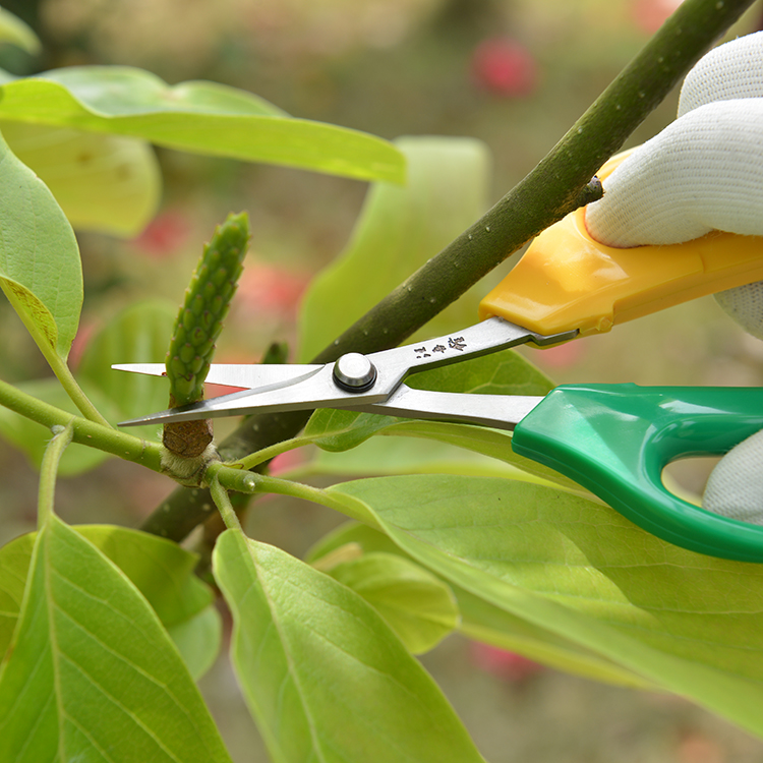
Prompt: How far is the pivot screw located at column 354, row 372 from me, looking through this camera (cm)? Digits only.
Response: 19.6

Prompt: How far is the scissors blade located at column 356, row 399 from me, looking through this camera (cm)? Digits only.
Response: 19.6

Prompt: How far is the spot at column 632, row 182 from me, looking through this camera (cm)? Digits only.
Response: 18.7

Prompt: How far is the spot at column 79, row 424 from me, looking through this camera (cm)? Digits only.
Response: 18.7

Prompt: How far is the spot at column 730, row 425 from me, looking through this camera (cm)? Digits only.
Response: 19.3

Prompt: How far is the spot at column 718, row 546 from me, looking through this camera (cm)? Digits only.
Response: 17.8

